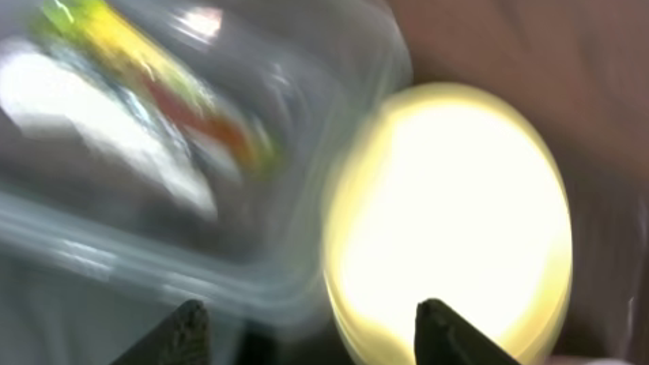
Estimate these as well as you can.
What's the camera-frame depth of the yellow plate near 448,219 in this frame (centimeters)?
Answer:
Roughly 30.2 cm.
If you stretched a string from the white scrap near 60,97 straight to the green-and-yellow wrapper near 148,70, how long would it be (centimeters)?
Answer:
Just about 4.5 cm.
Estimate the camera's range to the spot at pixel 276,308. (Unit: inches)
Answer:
Somewhere near 10.2 in.
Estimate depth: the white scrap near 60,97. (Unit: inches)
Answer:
The white scrap near 60,97 sits about 8.4 in away.
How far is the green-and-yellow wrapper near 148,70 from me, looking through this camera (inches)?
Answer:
That's 9.1 in.
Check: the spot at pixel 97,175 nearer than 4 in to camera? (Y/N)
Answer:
N
